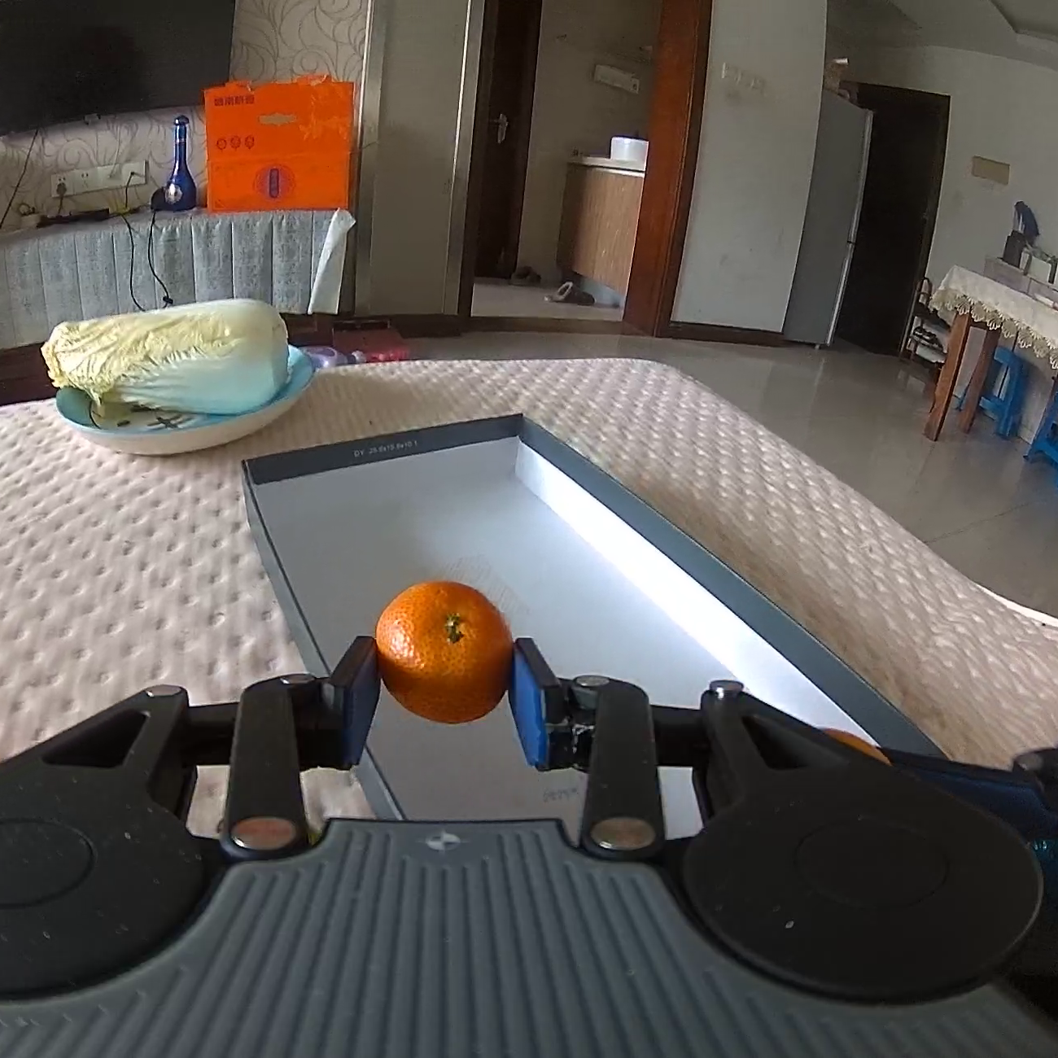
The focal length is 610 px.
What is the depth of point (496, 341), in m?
2.334
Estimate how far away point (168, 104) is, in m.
1.464
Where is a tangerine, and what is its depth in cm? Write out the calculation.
Location: (444, 640)
Endpoints: (443, 581), (443, 722)
Apparent size = 722 − 581 = 141 px
True size ≈ 3.5 cm
Depth = focal length × true size / apparent size = 610 × 3.5 / 141 = 15.1 cm
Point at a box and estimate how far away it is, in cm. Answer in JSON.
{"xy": [277, 141], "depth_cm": 137.4}
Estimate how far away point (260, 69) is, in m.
1.555
